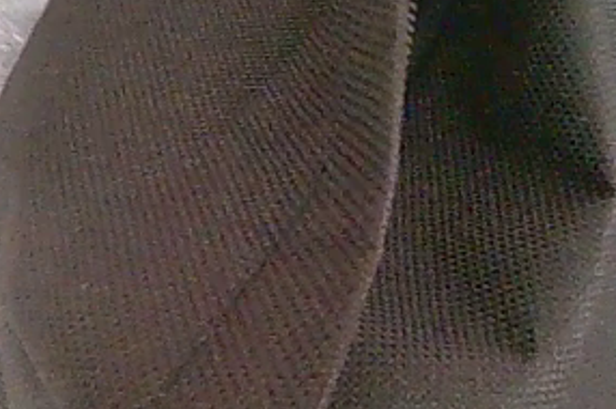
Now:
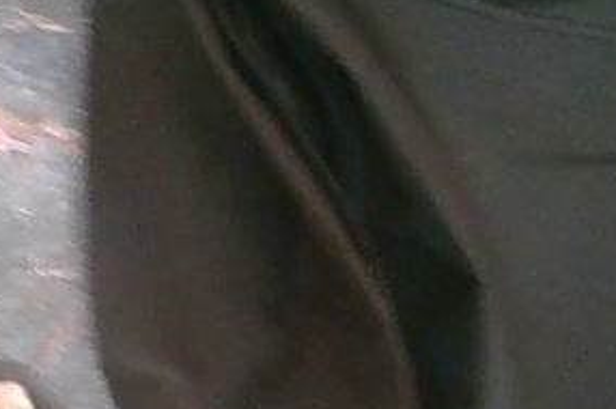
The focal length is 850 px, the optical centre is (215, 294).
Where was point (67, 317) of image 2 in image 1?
out of view
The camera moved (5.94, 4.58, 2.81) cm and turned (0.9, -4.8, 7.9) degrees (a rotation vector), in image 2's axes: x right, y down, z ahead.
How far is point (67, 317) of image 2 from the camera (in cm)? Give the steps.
In image 1: out of view, so can't triangulate
Estimated depth: about 22.9 cm
